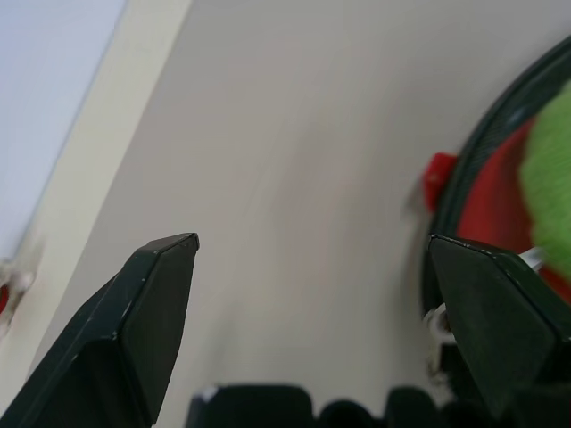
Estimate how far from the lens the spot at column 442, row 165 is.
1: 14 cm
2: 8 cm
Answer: 1
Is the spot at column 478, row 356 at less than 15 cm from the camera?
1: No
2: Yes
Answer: 2
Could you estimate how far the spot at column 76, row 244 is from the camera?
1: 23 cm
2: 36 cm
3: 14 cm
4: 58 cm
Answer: 2
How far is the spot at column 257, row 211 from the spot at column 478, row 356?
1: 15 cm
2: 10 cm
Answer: 1
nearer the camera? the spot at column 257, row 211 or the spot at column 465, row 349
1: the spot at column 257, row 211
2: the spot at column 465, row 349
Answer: 2
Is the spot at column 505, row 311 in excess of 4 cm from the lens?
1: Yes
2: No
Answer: 1
